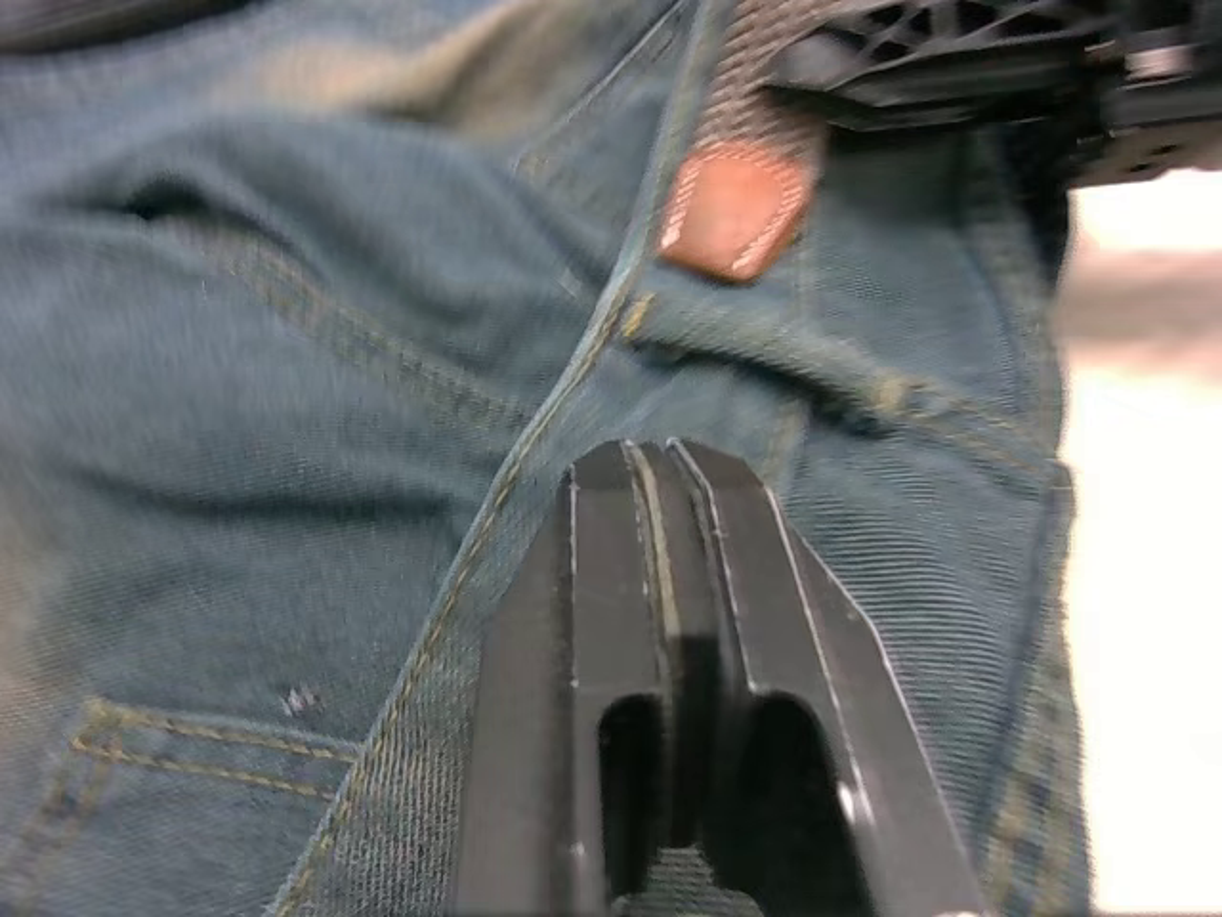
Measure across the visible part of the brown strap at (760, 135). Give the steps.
Actual size ≈ 2.8 cm
Edge pixels: (703, 116), (822, 156)
Size in pixels = sqrt((822 - 703)^2 + (156 - 116)^2) = 126 px
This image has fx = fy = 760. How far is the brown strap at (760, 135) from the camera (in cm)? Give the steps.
Depth = focal length * actual size / size in pixels = 760 * 2.8 / 126 = 16.9 cm
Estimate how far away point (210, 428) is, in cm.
10.9
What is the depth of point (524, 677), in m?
0.059
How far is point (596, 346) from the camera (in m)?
0.122
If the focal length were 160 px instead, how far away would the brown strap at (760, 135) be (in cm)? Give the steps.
Depth = focal length * actual size / size in pixels = 160 * 2.8 / 126 = 3.6 cm
